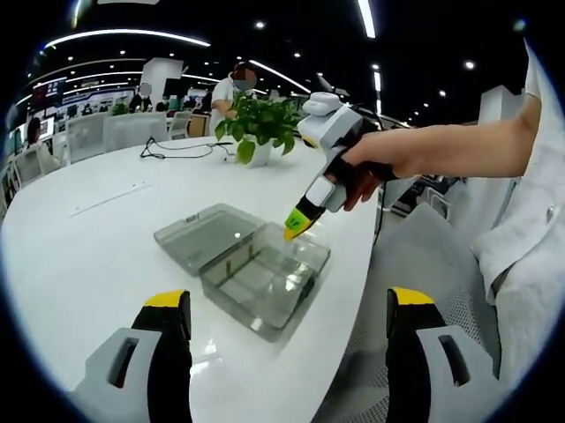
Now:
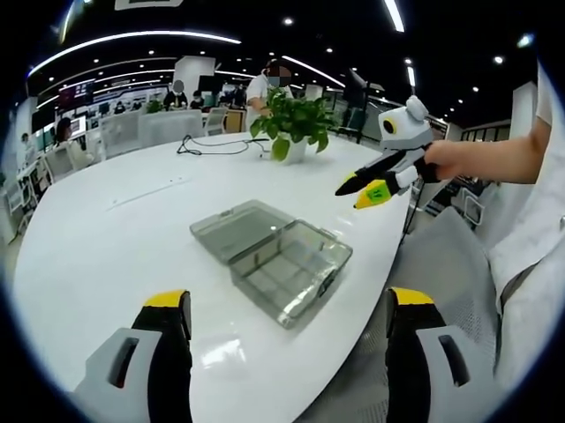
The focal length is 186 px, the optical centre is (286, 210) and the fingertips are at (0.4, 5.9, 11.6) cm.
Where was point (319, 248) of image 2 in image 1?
[293, 252]
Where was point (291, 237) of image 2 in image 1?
[263, 241]
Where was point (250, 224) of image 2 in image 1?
[217, 229]
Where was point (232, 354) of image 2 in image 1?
[217, 374]
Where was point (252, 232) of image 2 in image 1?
[220, 238]
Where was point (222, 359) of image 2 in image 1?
[207, 380]
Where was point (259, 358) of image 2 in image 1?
[246, 374]
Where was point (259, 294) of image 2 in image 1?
[235, 306]
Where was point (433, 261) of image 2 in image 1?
[413, 258]
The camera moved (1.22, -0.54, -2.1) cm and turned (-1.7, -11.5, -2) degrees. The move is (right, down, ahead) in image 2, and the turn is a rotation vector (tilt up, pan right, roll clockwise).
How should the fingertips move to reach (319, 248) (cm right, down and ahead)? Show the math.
In image 1: (293, 252)
Lens distortion: too large to triangulate
Depth: about 31.8 cm
Right of the camera: about 5.7 cm
Down from the camera: about 6.7 cm
From the fingertips = (right, down, depth) - fingertips = (5.7, 6.7, 31.8) - (0.4, 5.9, 11.6) = (5.3, 0.8, 20.2) cm
Would the fingertips close on that exact spot? no
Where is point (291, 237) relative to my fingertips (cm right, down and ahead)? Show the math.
In image 1: (263, 241)
Lens distortion: small
Corrected for the turn = (263, 241) rotated by (1.7, 11.5, 2) degrees = (300, 235)
Parallax in x = 300 - 291 = 9 px, too small to triangulate
Depth: about 33.1 cm
Right of the camera = (x - centre x) * depth / focal length = (291 - 286) * 33.1 / 186 = 0.9 cm
Down from the camera = (y - centre y) * depth / focal length = (237 - 210) * 33.1 / 186 = 4.8 cm
From the fingertips = (right, down, depth) - fingertips = (0.9, 4.8, 33.1) - (0.4, 5.9, 11.6) = (0.5, -1.1, 21.5) cm
Would the fingertips close on that exact spot? no
